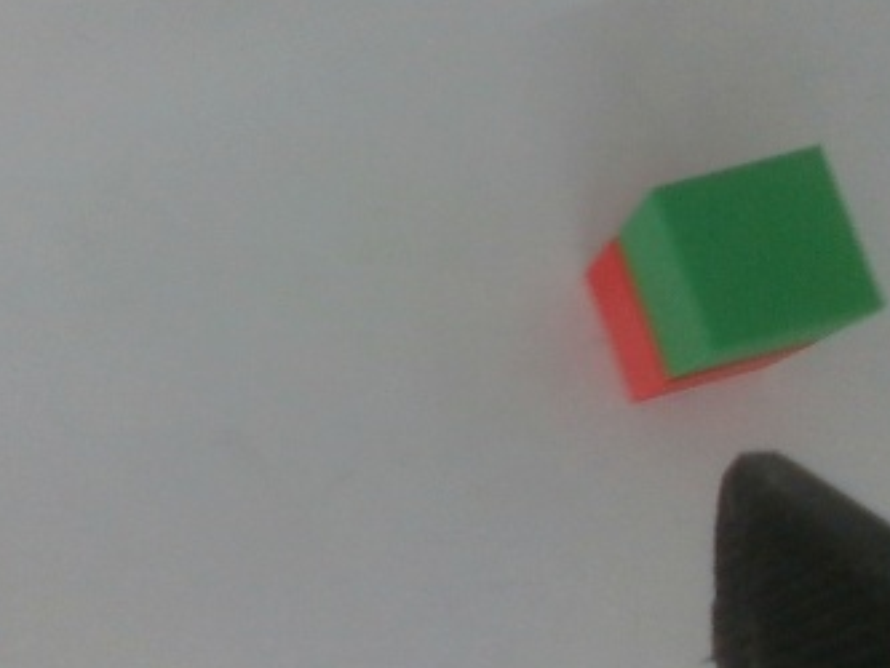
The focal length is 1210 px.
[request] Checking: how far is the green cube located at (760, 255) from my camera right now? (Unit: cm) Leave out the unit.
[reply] 31.3
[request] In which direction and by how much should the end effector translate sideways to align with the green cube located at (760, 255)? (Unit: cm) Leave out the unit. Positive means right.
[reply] 10.9
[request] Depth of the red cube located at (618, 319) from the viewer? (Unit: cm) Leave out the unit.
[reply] 39.6
